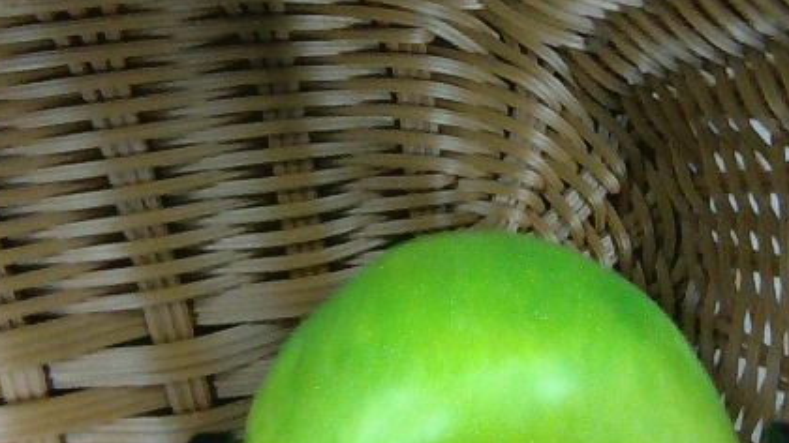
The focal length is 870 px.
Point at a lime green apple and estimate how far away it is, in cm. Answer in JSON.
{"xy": [489, 413], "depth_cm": 13.0}
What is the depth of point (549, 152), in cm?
19.6
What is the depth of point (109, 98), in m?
0.172
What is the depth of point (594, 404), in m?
0.132
